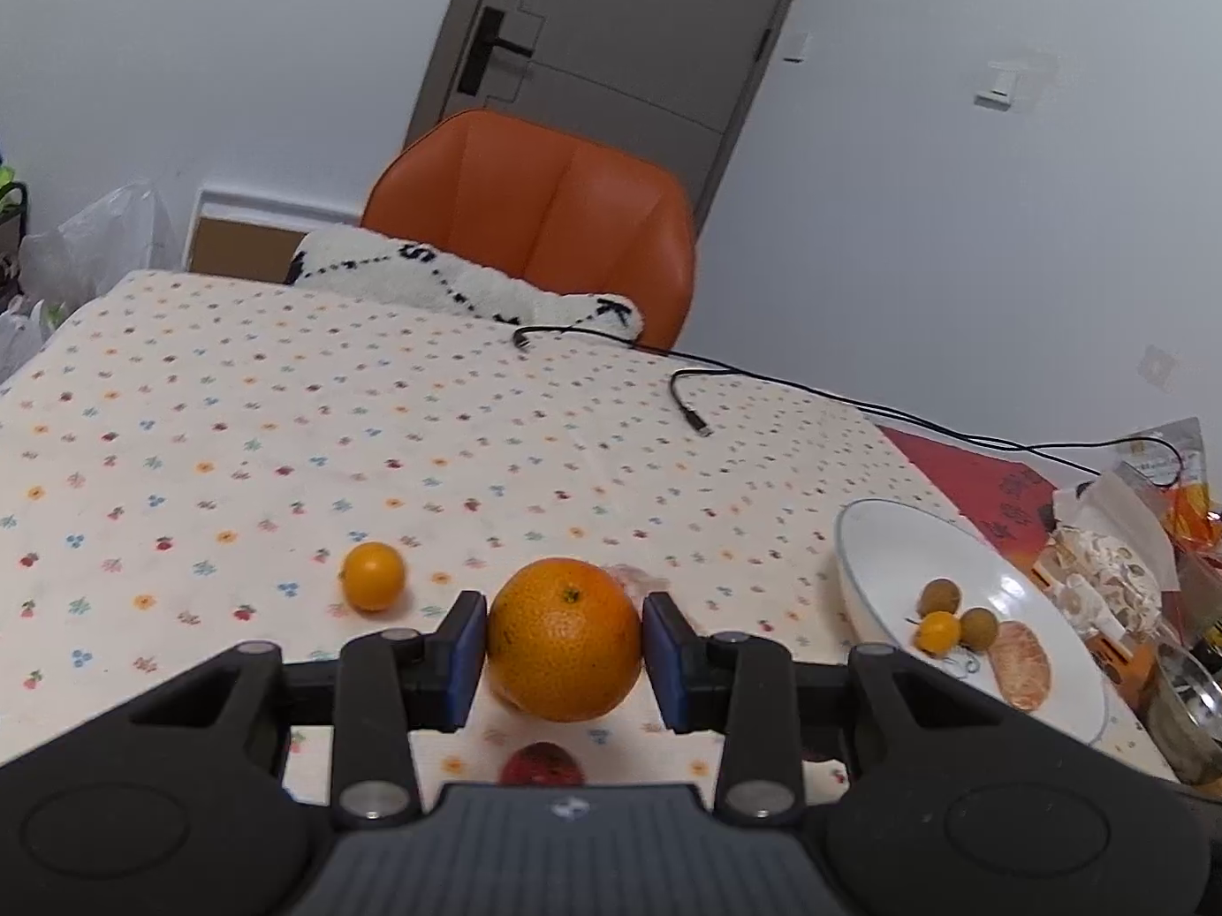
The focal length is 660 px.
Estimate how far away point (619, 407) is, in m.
0.468
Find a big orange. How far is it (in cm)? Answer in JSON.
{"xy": [564, 639], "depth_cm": 14.3}
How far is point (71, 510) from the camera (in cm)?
20.3
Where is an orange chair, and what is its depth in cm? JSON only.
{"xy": [549, 215], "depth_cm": 92.2}
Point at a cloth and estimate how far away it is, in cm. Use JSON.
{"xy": [239, 427], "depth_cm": 29.1}
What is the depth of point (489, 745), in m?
0.197
